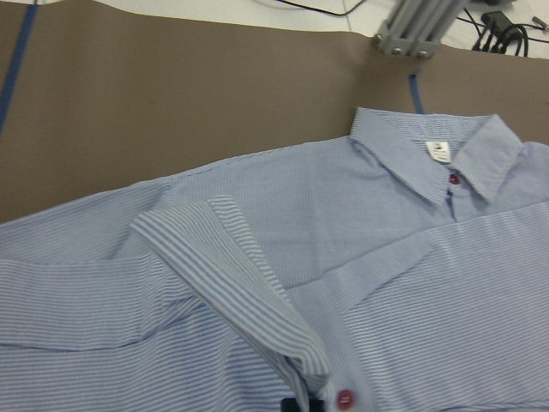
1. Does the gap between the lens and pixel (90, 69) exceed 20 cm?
Yes
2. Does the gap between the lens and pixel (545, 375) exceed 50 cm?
No
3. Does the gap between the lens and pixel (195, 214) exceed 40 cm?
No
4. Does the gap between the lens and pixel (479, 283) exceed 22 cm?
Yes
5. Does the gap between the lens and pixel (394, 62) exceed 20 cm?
Yes
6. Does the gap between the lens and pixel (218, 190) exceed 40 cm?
No
